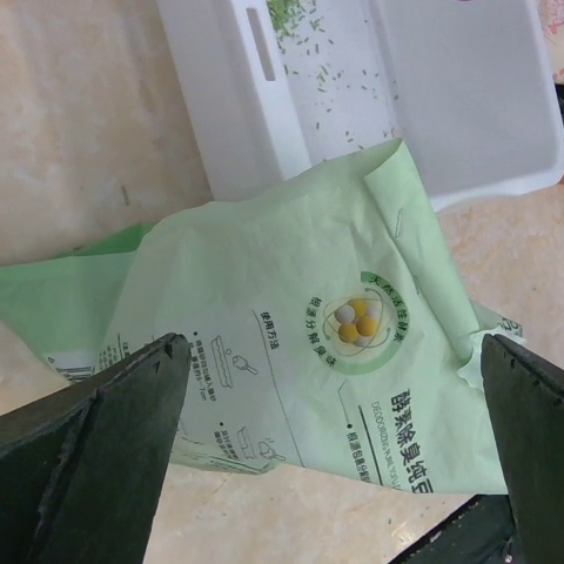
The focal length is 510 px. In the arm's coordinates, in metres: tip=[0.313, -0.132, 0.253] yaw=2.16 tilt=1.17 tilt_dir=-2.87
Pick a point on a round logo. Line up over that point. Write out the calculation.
Round logo: pixel (356, 321)
Where the gripper would land: (201, 360)
Offset right in the picture ≈ 0.054 m
Offset up in the picture ≈ 0.017 m
Picture right, in the arm's axes = (cos(yaw), sin(yaw)) = (cos(2.16), sin(2.16)) = (-0.556, 0.831)
Picture up, in the arm's axes = (-sin(yaw), cos(yaw)) = (-0.831, -0.556)
Move = offset right · picture right + offset up · picture up = 0.054 · (-0.556, 0.831) + 0.017 · (-0.831, -0.556) = (-0.044, 0.035) m
New position = tip + move = (0.313, -0.132) + (-0.044, 0.035) = (0.269, -0.097) m
Distance to move = √((-0.044)² + 0.035²) = 0.056 m
Lined up already (within 0.02 m)? 0.056 ≥ 0.02, so no
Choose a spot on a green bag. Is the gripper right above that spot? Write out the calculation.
Green bag: pixel (297, 294)
Where the gripper would land: (201, 360)
Offset right in the picture ≈ 0.028 m
Offset up in the picture ≈ 0.028 m
Picture right, in the arm's axes = (cos(yaw), sin(yaw)) = (cos(2.16), sin(2.16)) = (-0.556, 0.831)
Picture up, in the arm's axes = (-sin(yaw), cos(yaw)) = (-0.831, -0.556)
Move = offset right · picture right + offset up · picture up = 0.028 · (-0.556, 0.831) + 0.028 · (-0.831, -0.556) = (-0.039, 0.008) m
New position = tip + move = (0.313, -0.132) + (-0.039, 0.008) = (0.274, -0.124) m
Distance to move = √((-0.039)² + 0.008²) = 0.040 m
Lined up (within 0.02 m)? 0.040 ≥ 0.02, so no
